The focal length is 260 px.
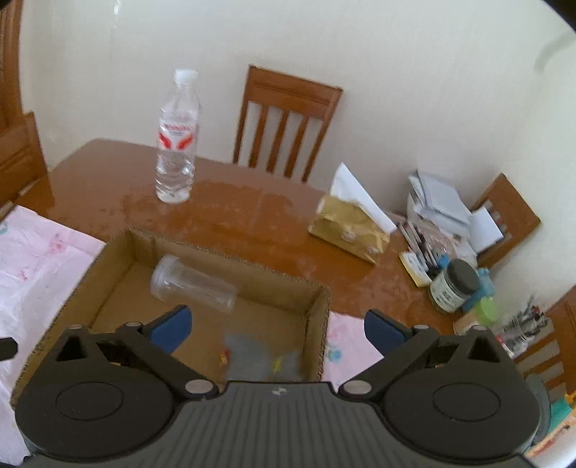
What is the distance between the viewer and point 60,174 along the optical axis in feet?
1.344

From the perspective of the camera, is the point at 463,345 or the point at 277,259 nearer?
the point at 463,345

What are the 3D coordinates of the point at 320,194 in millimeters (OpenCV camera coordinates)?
(88, -112, 557)

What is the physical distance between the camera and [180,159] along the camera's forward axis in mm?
375

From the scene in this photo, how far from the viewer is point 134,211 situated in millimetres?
395

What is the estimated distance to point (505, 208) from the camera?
35.07 inches

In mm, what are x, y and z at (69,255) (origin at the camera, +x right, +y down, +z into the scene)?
(-300, 11, 298)

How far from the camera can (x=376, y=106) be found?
0.964m

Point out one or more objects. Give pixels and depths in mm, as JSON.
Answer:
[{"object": "grey soft toy", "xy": [259, 355], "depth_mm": 280}]

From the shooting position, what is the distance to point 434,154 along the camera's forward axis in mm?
1058

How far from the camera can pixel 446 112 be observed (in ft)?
2.976

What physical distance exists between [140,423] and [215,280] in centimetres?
23.8

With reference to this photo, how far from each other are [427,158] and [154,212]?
3.900 feet

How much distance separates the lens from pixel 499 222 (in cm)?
92.8

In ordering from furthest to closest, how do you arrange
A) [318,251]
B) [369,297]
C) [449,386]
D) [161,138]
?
[318,251], [369,297], [161,138], [449,386]

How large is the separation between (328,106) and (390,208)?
24.75 inches

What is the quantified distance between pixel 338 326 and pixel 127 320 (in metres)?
0.263

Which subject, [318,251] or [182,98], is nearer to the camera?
[182,98]
